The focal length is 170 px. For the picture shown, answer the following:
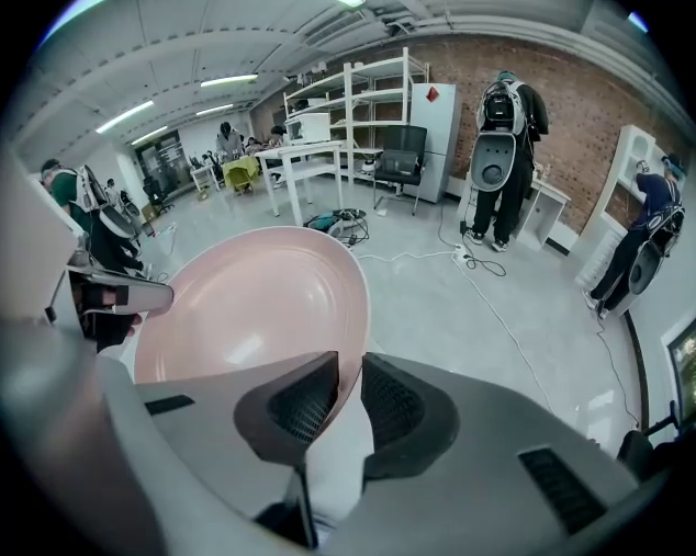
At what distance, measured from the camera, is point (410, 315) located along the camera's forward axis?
916 mm

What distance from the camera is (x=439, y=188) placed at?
181.6 cm

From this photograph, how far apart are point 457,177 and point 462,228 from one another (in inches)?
44.20

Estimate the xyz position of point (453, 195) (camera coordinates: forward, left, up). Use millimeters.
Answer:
(2141, -1638, 1262)

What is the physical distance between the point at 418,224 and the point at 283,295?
1.764 metres

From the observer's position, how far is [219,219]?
2046 millimetres

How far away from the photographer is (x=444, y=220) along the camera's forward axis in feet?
5.467

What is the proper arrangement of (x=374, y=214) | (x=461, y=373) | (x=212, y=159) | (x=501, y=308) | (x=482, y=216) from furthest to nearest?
(x=212, y=159), (x=374, y=214), (x=482, y=216), (x=501, y=308), (x=461, y=373)

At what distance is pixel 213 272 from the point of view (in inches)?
6.20

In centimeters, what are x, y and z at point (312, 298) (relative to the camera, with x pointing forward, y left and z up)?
(15.1, 3.3, -1.9)

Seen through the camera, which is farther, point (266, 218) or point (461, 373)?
point (266, 218)

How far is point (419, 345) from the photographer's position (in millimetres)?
789

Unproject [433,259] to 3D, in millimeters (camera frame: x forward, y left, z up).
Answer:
(1234, -678, 146)

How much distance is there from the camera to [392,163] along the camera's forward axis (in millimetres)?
1492

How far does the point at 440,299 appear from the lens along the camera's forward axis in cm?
97.3

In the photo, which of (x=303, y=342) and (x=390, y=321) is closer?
(x=303, y=342)

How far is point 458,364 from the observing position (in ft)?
2.289

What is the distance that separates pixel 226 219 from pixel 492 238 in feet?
11.063

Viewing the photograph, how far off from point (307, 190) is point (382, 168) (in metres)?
1.027

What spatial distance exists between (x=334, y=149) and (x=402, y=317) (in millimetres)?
1469

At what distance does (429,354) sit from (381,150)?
106.52 inches

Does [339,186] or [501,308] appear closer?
[501,308]

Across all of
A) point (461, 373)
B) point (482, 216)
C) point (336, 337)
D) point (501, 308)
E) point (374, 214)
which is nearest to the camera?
point (336, 337)
